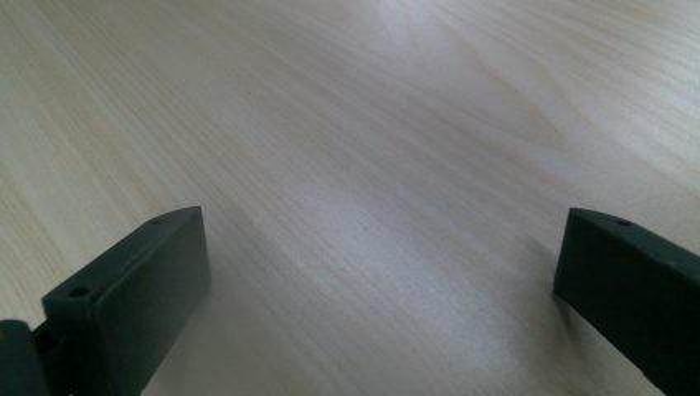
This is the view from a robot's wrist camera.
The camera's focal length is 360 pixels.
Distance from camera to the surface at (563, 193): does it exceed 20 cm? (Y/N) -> N
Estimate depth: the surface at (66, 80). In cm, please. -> Looks like 13.0 cm.
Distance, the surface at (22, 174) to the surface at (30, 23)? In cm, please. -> It's about 7.5 cm.
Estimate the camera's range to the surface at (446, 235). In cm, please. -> Approximately 10.3 cm.
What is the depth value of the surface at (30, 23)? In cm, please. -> 14.4 cm, roughly.
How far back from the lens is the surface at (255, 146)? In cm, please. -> I'd estimate 11.7 cm.
